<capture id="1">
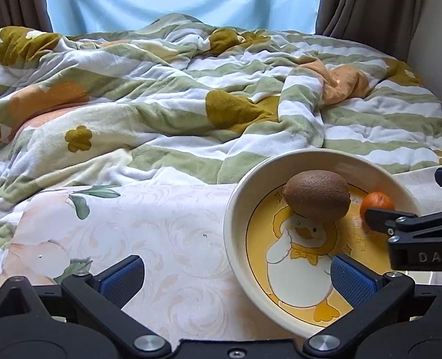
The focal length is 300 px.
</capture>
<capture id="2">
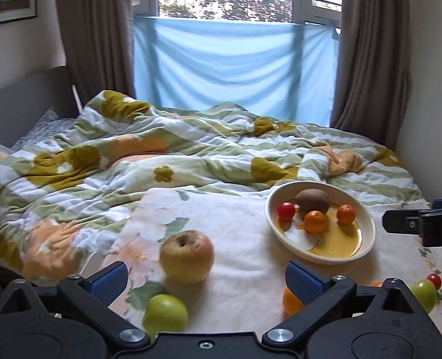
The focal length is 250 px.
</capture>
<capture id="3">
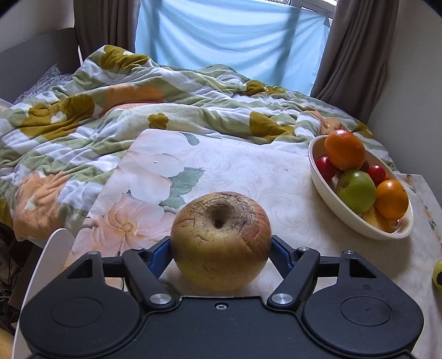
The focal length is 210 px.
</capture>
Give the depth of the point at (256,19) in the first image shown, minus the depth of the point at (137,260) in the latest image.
115.4 cm
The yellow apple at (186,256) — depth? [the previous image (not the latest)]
27.6 cm
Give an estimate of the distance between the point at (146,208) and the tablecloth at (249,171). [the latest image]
12.6 cm
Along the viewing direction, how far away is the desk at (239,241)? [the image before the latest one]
37.2 cm
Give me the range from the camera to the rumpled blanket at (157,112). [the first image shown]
63.5 cm
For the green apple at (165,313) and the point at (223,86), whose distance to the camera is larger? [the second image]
The point at (223,86)
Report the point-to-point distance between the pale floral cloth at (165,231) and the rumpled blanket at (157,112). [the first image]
42.6 cm
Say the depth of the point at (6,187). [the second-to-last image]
64.1 cm
